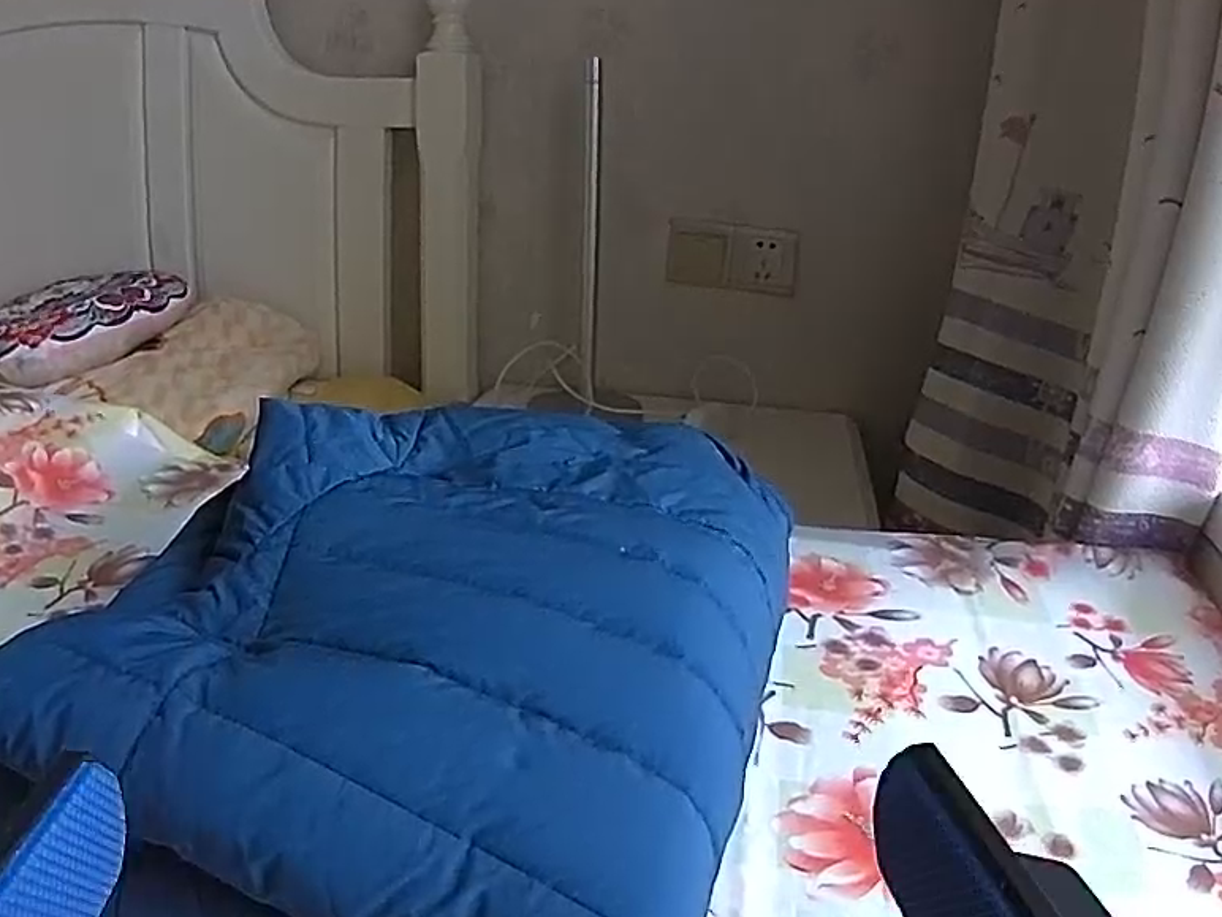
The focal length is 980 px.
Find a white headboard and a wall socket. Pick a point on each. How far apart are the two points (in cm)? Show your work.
White headboard: pixel (53, 111), depth ≈ 136.0 cm
Wall socket: pixel (703, 254), depth ≈ 125.5 cm
Difference in the image plane ≈ 103.0 cm
Depth difference = 136.0 - 125.5 = 10.5 cm
Total distance = √(difference in the image plane² + depth difference²) = √(103.0² + 10.5²) = 103.5 cm
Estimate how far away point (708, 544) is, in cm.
39.7
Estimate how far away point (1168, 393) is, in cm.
51.2
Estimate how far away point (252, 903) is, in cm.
28.1
